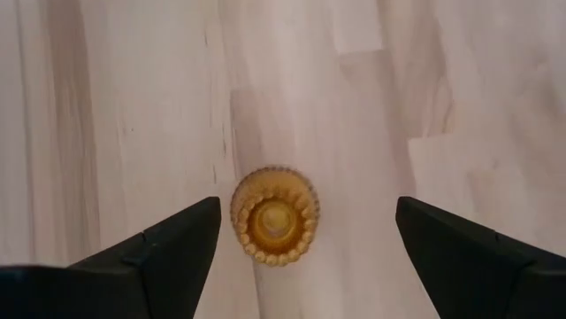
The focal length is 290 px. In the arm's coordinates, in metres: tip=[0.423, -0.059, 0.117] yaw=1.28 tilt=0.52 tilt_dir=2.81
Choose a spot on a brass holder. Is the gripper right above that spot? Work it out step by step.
Brass holder: pixel (274, 207)
Where the gripper would land: (305, 212)
Offset right in the image ≈ -0.015 m
Offset up in the image ≈ 0.003 m
Image right, in the arm's axes = (cos(yaw), sin(yaw)) = (cos(1.28), sin(1.28)) = (0.287, 0.958)
Image up, in the arm's axes = (-sin(yaw), cos(yaw)) = (-0.958, 0.287)
Move = offset right × image right + offset up × image up = -0.015 × (0.287, 0.958) + 0.003 × (-0.958, 0.287) = (-0.007, -0.014) m
Goal = tip + move = (0.423, -0.059) + (-0.007, -0.014) = (0.416, -0.073) m
Distance to move = √((-0.007)² + (-0.014)²) = 0.016 m
Lined up (within 0.02 m)? 0.016 < 0.02, so yes
